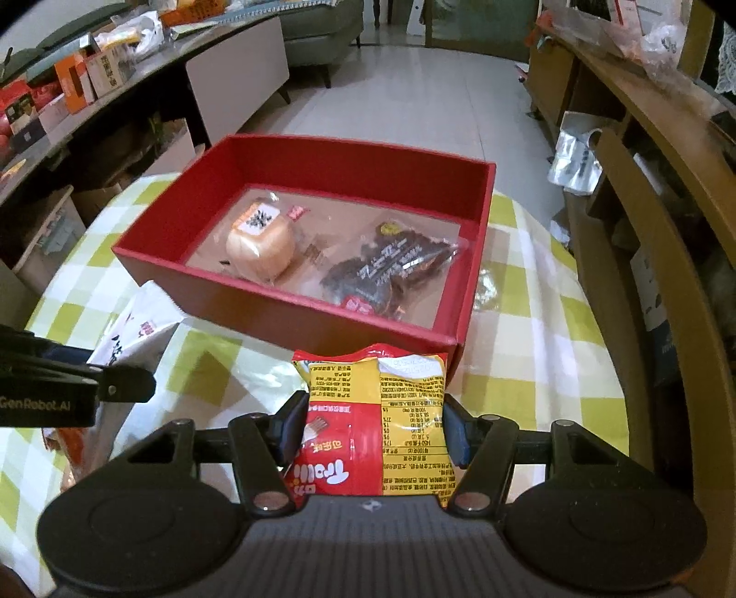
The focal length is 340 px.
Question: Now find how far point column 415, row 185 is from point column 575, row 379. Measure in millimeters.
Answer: Straight line: 222mm.

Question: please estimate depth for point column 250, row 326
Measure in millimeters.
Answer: It's 237mm away.

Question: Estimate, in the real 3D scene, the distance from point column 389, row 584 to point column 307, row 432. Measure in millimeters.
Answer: It comes to 83mm.

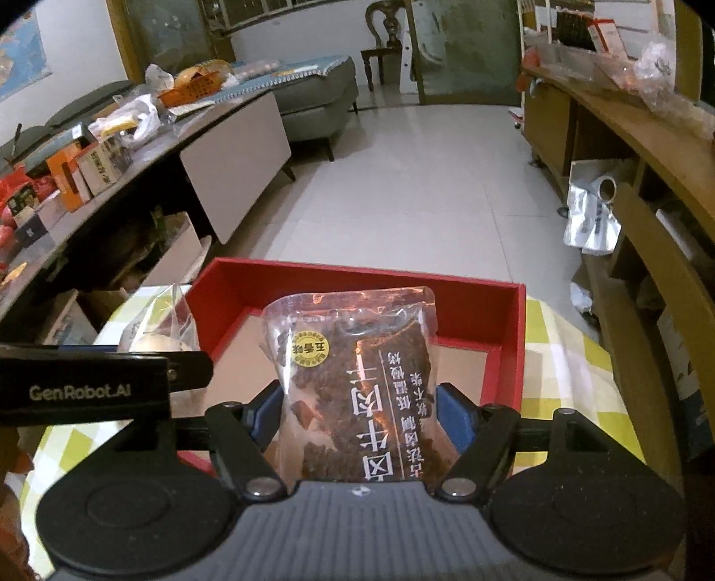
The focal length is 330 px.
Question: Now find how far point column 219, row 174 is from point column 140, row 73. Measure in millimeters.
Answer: Straight line: 2351mm.

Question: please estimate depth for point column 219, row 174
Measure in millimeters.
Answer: It's 734mm away.

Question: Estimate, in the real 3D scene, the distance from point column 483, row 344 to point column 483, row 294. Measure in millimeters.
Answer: It comes to 52mm.

